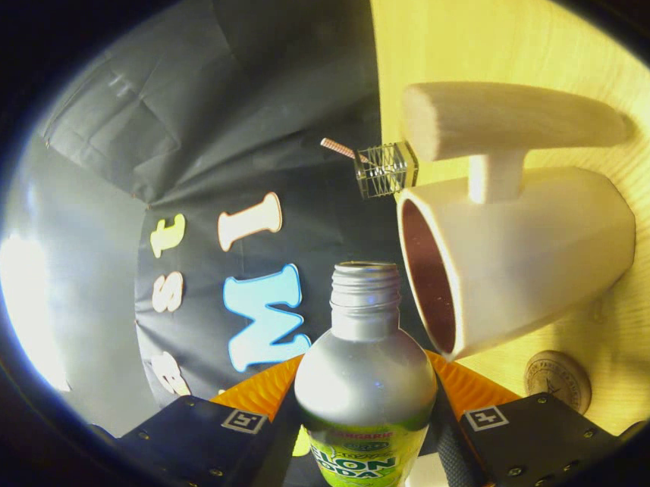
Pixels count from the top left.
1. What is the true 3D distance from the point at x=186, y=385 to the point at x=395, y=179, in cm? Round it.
Around 105 centimeters, point to point.
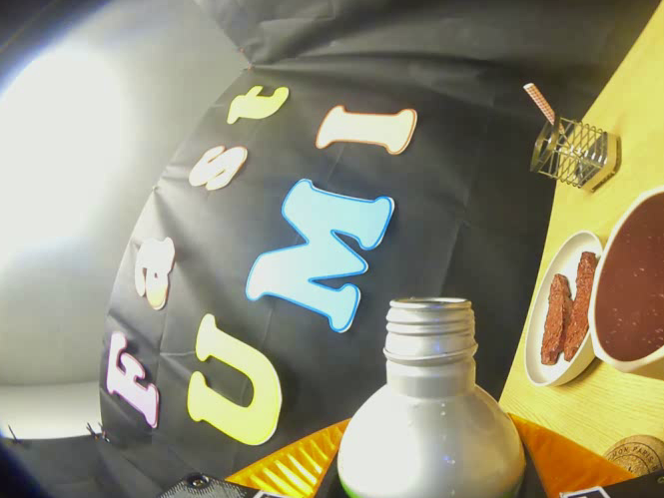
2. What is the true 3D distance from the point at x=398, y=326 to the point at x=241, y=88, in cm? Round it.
Around 149 centimeters, point to point.
